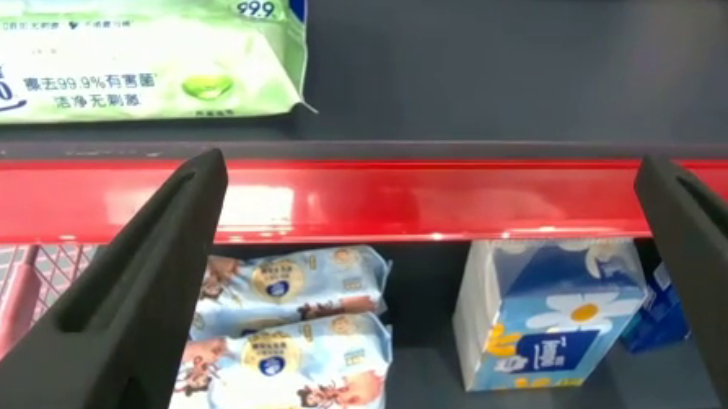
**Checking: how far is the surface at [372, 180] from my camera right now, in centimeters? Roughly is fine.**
roughly 25 centimeters

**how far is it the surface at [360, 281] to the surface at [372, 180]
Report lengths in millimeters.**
roughly 345 millimeters

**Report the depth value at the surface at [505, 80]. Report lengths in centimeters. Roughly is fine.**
roughly 29 centimeters

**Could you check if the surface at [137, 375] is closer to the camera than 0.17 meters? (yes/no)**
yes

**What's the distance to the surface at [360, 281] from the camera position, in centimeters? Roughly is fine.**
roughly 59 centimeters

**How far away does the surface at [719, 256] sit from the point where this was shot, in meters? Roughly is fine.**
roughly 0.09 meters

